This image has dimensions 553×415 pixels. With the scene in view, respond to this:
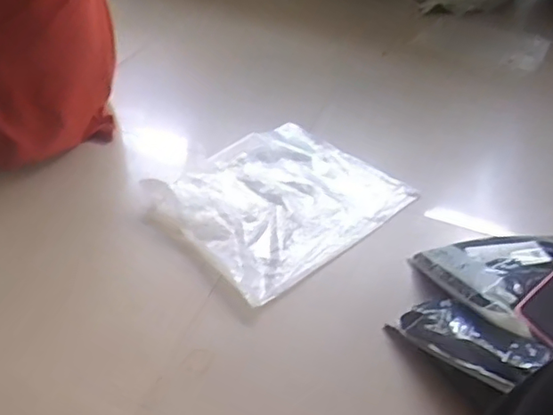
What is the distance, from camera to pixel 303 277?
3.302 ft

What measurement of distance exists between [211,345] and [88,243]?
0.323m

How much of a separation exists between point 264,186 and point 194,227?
0.197m

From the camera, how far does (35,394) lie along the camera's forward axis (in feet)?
2.852

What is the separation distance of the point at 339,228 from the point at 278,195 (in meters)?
0.144

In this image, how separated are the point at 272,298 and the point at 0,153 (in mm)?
632

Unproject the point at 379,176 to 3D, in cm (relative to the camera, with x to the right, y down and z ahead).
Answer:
(22.6, -6.7, 124.7)

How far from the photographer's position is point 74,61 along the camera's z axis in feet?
3.506

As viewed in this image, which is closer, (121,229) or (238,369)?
(238,369)

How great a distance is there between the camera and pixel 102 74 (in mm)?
1144

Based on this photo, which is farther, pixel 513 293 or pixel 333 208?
pixel 333 208

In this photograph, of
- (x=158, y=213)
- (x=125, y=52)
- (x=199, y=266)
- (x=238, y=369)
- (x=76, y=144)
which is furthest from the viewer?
(x=125, y=52)

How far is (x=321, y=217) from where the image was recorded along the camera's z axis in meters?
1.121

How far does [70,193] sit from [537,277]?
0.855 m

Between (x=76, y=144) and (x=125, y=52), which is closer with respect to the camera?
(x=76, y=144)

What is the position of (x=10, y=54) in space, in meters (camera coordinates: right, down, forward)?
(-0.486, -0.279, 1.014)

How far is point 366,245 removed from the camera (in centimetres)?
109.3

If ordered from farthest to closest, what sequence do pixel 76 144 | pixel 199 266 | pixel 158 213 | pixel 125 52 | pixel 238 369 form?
pixel 125 52 > pixel 76 144 > pixel 158 213 > pixel 199 266 > pixel 238 369

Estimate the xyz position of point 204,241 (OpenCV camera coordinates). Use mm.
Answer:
(-130, 62, 1014)

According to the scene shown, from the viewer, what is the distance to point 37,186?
3.672 feet

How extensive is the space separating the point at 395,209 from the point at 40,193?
2.346 feet

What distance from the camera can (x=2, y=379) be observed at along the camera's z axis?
889 millimetres

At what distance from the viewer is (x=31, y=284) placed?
977mm
